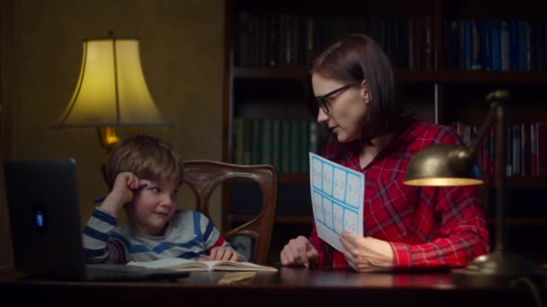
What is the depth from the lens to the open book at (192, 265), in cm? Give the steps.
Edge pixels: (127, 265), (273, 267)
Real span parallel to the image plane ≈ 32.9 cm
Apparent span = √((273 - 127)² + (267 - 265)²) = 146 px
Focal length ≈ 1190 px
Distance = focal length × real span / apparent span = 1190 × 32.9 / 146 = 268.2 cm
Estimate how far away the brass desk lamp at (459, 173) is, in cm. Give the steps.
Edge pixels: (491, 92), (523, 278)
Real span parallel to the image plane ≈ 37.6 cm
Apparent span = √((523 - 491)² + (278 - 92)²) = 189 px
Distance = focal length × real span / apparent span = 1190 × 37.6 / 189 = 236.7 cm
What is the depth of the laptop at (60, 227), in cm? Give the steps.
Edge pixels: (26, 272), (184, 273)
Real span parallel to the image plane ≈ 31.9 cm
Apparent span = √((184 - 26)² + (273 - 272)²) = 158 px
Distance = focal length × real span / apparent span = 1190 × 31.9 / 158 = 240.3 cm
